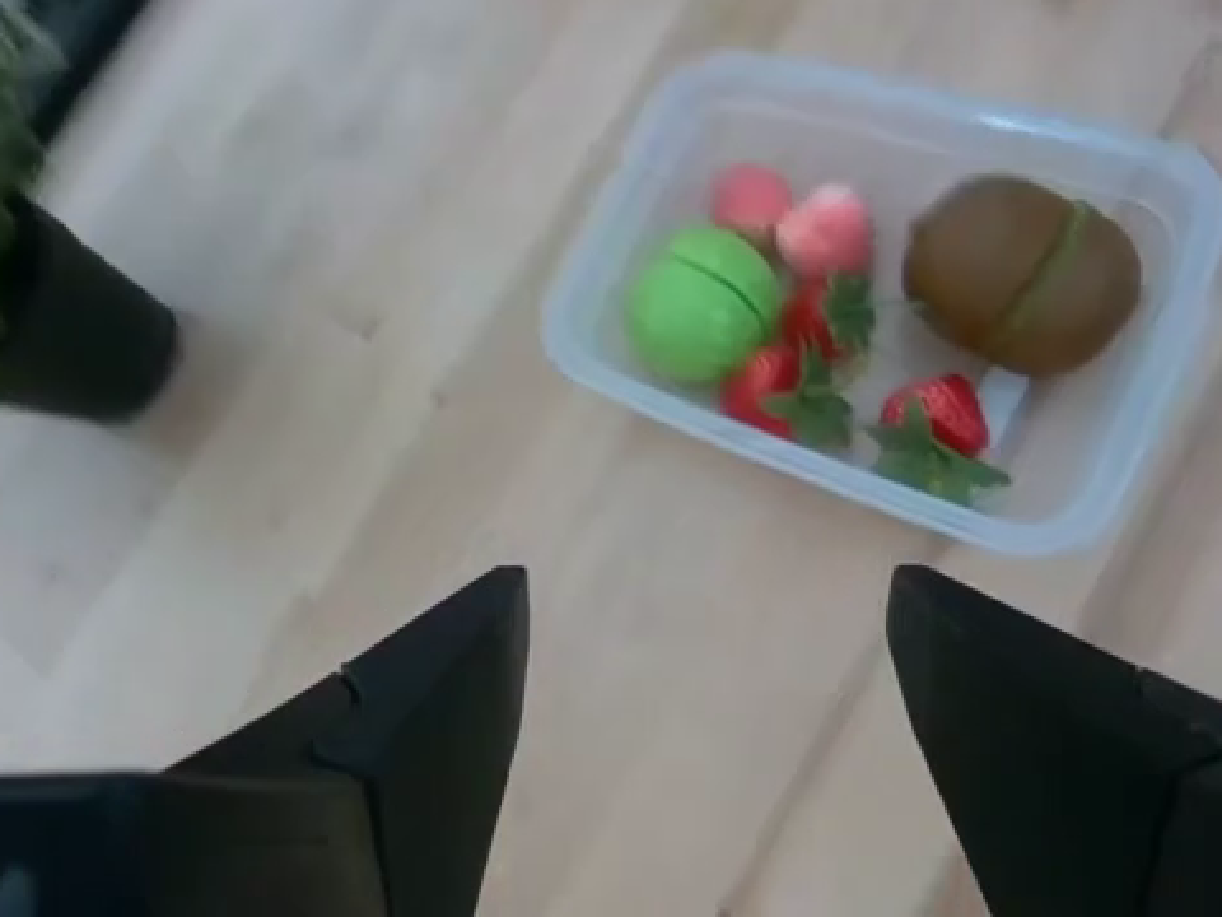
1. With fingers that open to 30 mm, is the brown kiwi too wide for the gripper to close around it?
yep
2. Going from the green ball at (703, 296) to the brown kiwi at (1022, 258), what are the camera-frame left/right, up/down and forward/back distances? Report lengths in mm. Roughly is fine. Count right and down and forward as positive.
85, -4, -34
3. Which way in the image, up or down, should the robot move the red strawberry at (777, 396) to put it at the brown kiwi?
up
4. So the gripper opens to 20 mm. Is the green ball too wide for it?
yep
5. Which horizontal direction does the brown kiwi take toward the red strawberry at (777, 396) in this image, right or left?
left
